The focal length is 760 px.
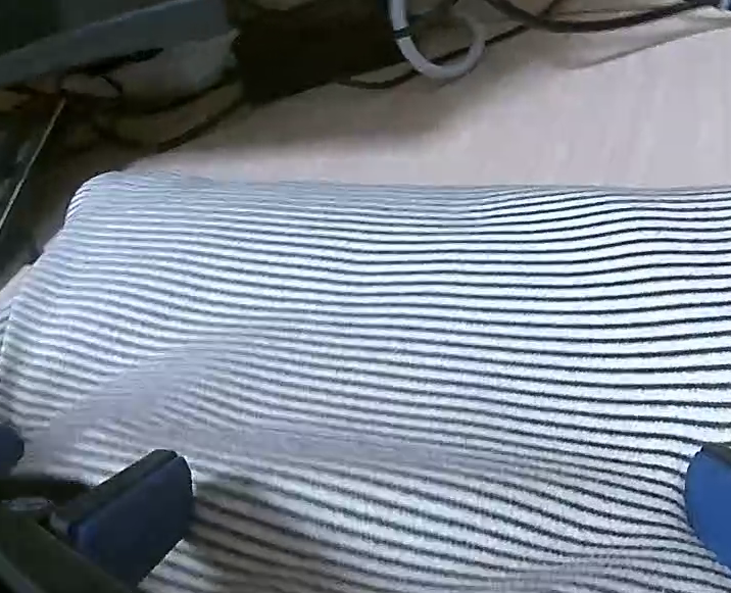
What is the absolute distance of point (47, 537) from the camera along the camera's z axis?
3.33 inches

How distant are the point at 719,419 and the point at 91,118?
0.446 metres

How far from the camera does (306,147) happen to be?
1.243 feet

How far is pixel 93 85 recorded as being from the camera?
0.480 m

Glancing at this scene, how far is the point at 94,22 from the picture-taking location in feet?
0.996

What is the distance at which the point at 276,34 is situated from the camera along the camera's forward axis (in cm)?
45.2

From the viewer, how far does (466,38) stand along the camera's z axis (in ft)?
1.333

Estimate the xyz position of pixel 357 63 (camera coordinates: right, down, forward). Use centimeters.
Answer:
(-0.6, -13.3, 43.0)

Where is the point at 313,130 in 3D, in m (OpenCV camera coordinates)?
(-0.027, -0.086, 0.396)

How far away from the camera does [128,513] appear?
0.108 metres

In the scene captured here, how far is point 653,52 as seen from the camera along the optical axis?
35.0 centimetres

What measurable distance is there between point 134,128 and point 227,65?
0.239ft

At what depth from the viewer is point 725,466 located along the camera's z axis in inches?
4.19

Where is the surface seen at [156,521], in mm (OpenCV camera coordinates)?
(-34, 35, 117)
